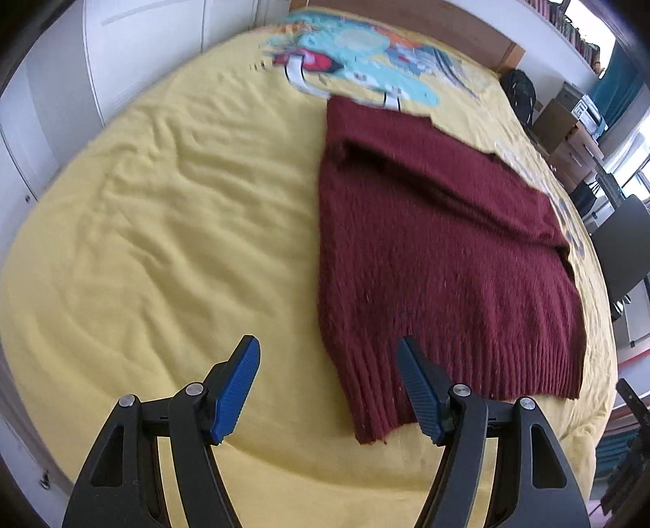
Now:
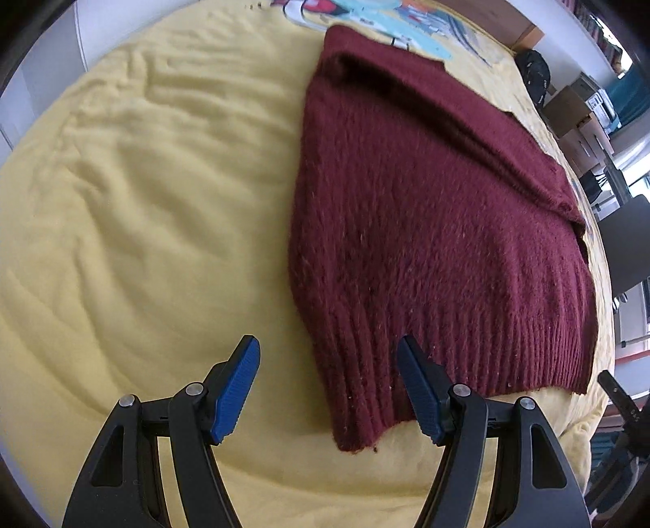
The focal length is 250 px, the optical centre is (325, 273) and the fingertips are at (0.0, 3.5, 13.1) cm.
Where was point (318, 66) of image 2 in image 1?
[325, 148]
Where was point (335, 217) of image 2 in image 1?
[348, 285]
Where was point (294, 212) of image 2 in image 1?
[319, 284]
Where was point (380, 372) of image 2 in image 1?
[385, 388]
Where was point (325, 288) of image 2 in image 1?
[345, 334]
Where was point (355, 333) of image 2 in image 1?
[366, 363]
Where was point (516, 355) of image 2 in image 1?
[496, 372]
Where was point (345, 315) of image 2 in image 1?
[359, 352]
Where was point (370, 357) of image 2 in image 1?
[377, 378]
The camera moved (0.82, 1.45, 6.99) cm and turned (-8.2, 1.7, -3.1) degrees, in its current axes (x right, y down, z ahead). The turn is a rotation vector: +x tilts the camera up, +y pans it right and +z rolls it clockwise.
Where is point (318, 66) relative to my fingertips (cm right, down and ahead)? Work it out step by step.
Same point in image 1: (325, 148)
Lens distortion: too large to triangulate
Depth ≈ 19.0 cm
Right of the camera ≈ -0.8 cm
Down from the camera ≈ -21.2 cm
Offset = (right, down, depth) − fingertips = (-0.8, -21.2, 19.0) − (0.0, 3.5, 13.1) = (-0.8, -24.7, 5.9) cm
Is that point where the fingertips would close? no
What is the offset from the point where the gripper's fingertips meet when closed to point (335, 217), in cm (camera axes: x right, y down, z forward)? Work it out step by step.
Same point in image 1: (348, 285)
Lens distortion: small
With the camera's turn undone = (348, 285) rotated by (8.2, -1.7, 3.1) degrees = (341, 250)
Disparity in y = 250 − 217 = 33 px
Pixels from centre = 250 − 273 = -23 px
Depth = (focal length × move down − pixels from centre × move ahead) / disparity = (250 × 1.45 − (-23) × 6.99) / 33 = (362.5 − (-160.77)) / 33 = 523.27 / 33 = 15.9 cm
Right of the camera = (x − centre x) × depth / focal length = (335 − 325) × 15.9 / 250 = 0.6 cm
Down from the camera = (y − centre y) × depth / focal length = (217 − 273) × 15.9 / 250 = -3.6 cm
Offset = (right, down, depth) − fingertips = (0.6, -3.6, 15.9) − (0.0, 3.5, 13.1) = (0.6, -7.1, 2.8) cm
Is that point where the fingertips would close? no
